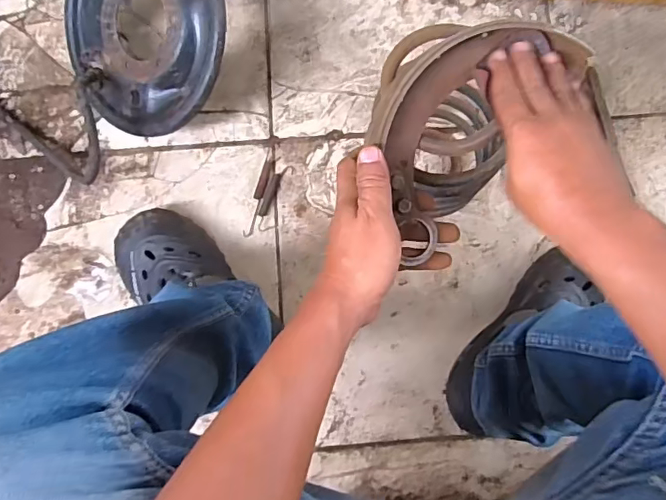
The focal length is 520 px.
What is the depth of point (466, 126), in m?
0.39
